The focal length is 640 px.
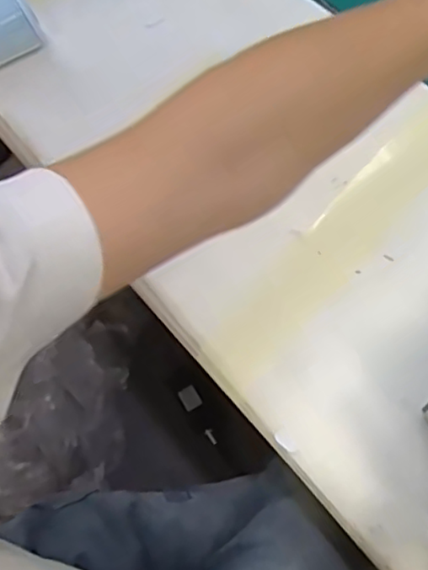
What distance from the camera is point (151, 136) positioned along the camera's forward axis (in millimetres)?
279

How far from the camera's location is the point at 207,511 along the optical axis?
1.745 feet

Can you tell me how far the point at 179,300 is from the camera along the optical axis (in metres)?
0.431

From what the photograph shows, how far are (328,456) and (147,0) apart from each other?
386mm

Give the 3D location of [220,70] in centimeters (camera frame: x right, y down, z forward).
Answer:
(0.4, -9.8, 29.1)

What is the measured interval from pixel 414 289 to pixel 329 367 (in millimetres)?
78

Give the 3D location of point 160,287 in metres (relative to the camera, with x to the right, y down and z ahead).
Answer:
(-0.034, 0.002, 0.428)

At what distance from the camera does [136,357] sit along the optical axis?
3.821 feet

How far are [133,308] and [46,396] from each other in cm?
21.3

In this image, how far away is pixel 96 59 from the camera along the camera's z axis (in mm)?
533

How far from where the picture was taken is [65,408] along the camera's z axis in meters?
1.128

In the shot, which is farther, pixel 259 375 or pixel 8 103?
pixel 8 103

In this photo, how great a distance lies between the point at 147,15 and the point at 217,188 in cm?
29.7

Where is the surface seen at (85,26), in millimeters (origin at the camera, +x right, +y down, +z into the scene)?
(-101, -207, 519)

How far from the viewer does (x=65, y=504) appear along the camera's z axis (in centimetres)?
55.9

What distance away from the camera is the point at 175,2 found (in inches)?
20.88

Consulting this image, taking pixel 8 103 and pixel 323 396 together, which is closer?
pixel 323 396

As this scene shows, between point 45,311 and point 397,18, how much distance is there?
23.2 cm

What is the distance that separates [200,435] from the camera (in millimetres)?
1098

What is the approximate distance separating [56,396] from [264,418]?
808mm
